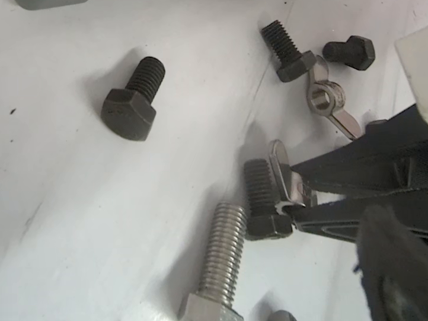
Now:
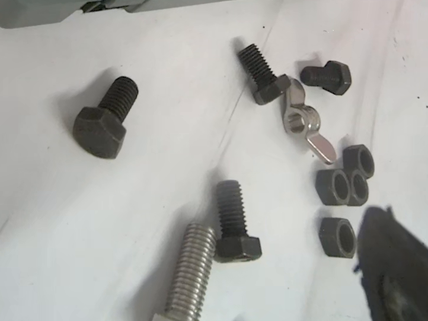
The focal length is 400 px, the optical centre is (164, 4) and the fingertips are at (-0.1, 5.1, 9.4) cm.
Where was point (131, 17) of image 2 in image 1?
out of view
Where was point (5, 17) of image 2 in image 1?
out of view
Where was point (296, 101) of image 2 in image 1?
[320, 77]
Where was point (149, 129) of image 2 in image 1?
[177, 109]
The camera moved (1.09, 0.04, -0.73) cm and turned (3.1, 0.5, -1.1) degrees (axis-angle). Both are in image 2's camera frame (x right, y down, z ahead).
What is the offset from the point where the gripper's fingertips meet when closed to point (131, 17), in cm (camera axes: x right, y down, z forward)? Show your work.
Match in image 1: out of view, so can't triangulate
Depth: about 22.1 cm
Right of the camera = (x - centre x) * depth / focal length = (131 - 164) * 22.1 / 400 = -1.8 cm
Down from the camera = (y - centre y) * depth / focal length = (17 - 4) * 22.1 / 400 = 0.7 cm
From the fingertips = (right, down, depth) - fingertips = (-1.8, 0.7, 22.1) - (-0.1, 5.1, 9.4) = (-1.7, -4.4, 12.7) cm
Would closing now pinch that exact spot? no
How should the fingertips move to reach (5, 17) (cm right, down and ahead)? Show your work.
Match in image 1: out of view, so can't triangulate
Depth: about 16.3 cm
Right of the camera = (x - centre x) * depth / focal length = (5 - 164) * 16.3 / 400 = -6.5 cm
Down from the camera = (y - centre y) * depth / focal length = (17 - 4) * 16.3 / 400 = 0.5 cm
From the fingertips = (right, down, depth) - fingertips = (-6.5, 0.5, 16.3) - (-0.1, 5.1, 9.4) = (-6.4, -4.6, 6.9) cm
Would closing now pinch that exact spot? no
